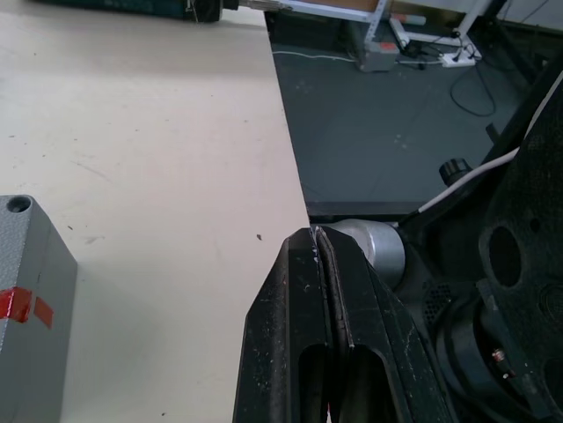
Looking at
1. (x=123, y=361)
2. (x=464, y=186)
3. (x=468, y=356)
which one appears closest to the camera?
(x=123, y=361)

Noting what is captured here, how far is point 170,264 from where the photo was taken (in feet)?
0.61

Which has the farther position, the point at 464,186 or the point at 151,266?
the point at 464,186

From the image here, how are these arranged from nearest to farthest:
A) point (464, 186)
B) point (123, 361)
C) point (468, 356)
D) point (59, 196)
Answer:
point (123, 361)
point (59, 196)
point (468, 356)
point (464, 186)

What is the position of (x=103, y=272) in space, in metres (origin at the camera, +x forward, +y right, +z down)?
(0.176, -0.092, 0.032)

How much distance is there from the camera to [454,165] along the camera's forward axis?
1.736ft

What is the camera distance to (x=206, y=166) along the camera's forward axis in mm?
228

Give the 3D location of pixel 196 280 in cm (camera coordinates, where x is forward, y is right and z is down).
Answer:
(18.3, -4.5, 3.7)

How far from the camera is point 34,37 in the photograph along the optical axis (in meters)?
0.26

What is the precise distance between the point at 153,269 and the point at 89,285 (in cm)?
3.1

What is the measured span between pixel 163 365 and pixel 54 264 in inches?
2.53

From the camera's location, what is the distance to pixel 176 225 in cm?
19.9

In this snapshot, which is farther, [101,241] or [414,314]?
[414,314]

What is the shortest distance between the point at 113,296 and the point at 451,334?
24.3cm

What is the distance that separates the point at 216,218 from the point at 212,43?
0.18 metres

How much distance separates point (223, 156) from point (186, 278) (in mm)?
90

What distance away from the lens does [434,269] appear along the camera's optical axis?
1.172 feet

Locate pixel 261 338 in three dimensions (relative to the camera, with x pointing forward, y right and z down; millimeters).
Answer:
(61, -4, 22)

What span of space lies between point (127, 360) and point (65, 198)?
0.10 meters

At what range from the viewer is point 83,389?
14.6 centimetres

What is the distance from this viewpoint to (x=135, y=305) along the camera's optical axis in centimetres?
17.0

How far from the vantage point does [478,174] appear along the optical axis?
34.1 centimetres

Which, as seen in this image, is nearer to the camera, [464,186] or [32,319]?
[32,319]
